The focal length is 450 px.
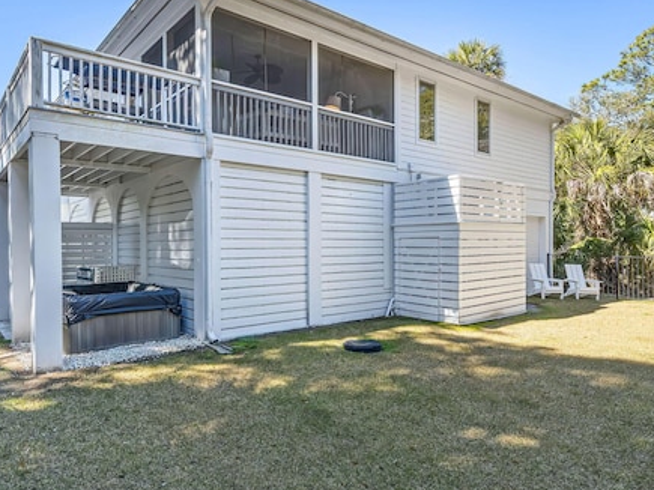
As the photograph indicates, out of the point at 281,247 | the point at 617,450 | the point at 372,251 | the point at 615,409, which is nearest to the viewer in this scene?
the point at 617,450

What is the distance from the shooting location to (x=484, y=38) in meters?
19.7

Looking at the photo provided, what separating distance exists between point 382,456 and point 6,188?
8.96m

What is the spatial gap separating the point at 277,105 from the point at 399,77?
324 cm

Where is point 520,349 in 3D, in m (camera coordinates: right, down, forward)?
(2.82, 1.52, 6.96)

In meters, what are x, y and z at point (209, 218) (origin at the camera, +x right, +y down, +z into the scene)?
(-1.82, -0.41, 6.81)

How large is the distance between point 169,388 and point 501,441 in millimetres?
3299

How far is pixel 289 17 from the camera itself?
7634mm

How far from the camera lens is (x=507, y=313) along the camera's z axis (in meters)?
9.79

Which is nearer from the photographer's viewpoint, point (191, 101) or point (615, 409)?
point (615, 409)

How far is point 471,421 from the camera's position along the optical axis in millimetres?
4138

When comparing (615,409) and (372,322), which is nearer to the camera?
(615,409)

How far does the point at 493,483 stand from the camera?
309cm

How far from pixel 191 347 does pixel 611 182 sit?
43.6ft

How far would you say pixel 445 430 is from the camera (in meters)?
3.93

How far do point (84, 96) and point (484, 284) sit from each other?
7645mm

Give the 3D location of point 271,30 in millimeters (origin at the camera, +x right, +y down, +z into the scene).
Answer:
(-1000, -3786, 7793)

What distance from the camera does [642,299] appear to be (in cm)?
1266

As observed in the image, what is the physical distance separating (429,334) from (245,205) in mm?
3759

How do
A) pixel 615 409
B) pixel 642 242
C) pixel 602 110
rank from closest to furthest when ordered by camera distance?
1. pixel 615 409
2. pixel 642 242
3. pixel 602 110

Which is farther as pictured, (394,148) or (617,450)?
(394,148)

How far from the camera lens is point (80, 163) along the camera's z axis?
7.31 meters

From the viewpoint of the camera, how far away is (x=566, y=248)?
15.3 meters
